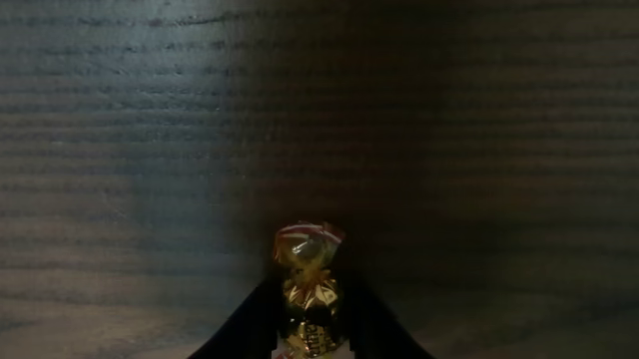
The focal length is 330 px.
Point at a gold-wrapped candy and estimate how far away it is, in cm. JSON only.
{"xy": [307, 240], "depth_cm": 8.3}
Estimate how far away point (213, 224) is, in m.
0.085
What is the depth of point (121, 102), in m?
0.073
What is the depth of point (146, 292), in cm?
9.4
